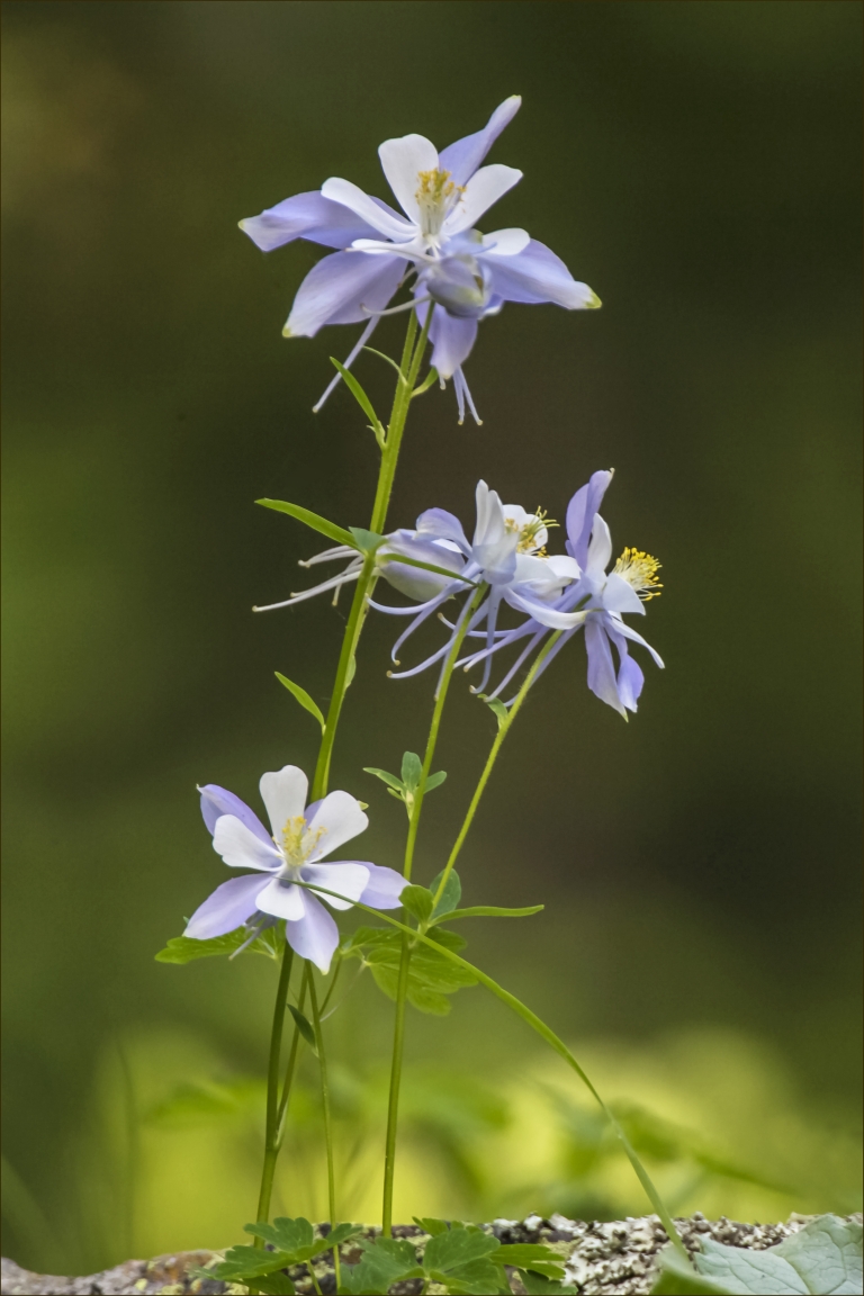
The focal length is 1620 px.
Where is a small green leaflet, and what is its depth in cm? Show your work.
Location: (281, 1258)
Edges: (197, 1277), (358, 1225)
Size in pixels = √((358 − 197)² + (1277 − 1225)²) = 169 px
True size ≈ 2.9 cm
Depth = focal length × true size ÷ size in pixels = 1620 × 2.9 ÷ 169 = 27.8 cm
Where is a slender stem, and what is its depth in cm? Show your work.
Location: (333, 719)
Edges: (255, 1244), (411, 312)
Size in pixels = √((411 − 255)² + (1244 − 312)²) = 945 px
True size ≈ 17.0 cm
Depth = focal length × true size ÷ size in pixels = 1620 × 17.0 ÷ 945 = 29.1 cm
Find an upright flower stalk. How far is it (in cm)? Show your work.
Location: (430, 586)
Edges: (340, 1285), (512, 96)
Size in pixels = √((512 − 340)² + (1285 − 96)²) = 1201 px
True size ≈ 21.7 cm
Depth = focal length × true size ÷ size in pixels = 1620 × 21.7 ÷ 1201 = 29.3 cm
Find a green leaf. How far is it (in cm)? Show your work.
Location: (420, 970)
Edges: (347, 941), (473, 983)
Size in pixels = √((473 − 347)² + (983 − 941)²) = 133 px
True size ≈ 2.6 cm
Depth = focal length × true size ÷ size in pixels = 1620 × 2.6 ÷ 133 = 31.7 cm
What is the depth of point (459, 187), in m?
0.292
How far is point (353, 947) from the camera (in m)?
0.304
